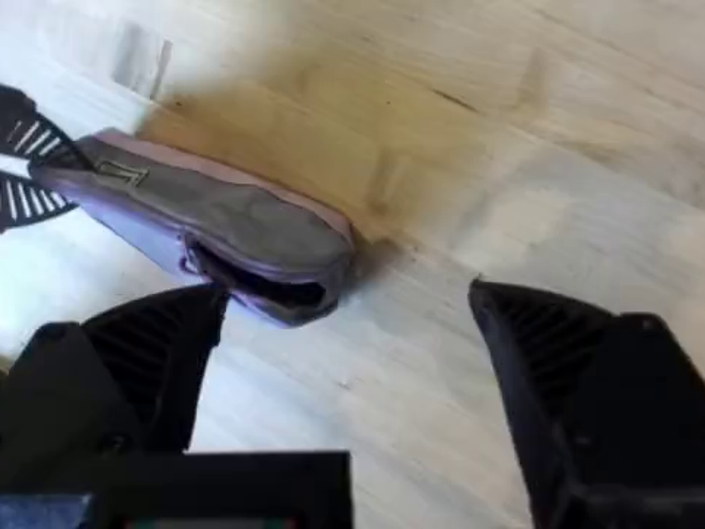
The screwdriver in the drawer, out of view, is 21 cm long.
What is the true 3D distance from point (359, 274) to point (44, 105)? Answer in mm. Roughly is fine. about 307 mm
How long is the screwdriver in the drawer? 21 cm
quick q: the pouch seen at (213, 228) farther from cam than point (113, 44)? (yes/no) no
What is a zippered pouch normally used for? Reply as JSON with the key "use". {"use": "holding and carrying small items such as pens"}
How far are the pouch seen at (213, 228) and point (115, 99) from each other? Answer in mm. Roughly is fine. about 190 mm
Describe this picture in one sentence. A grey and pinkish zippered pouch lies partly open on a light wooden surface, held at one end by a black ribbed gripper, while another gripper's dark jaws frame the bottom of the view.
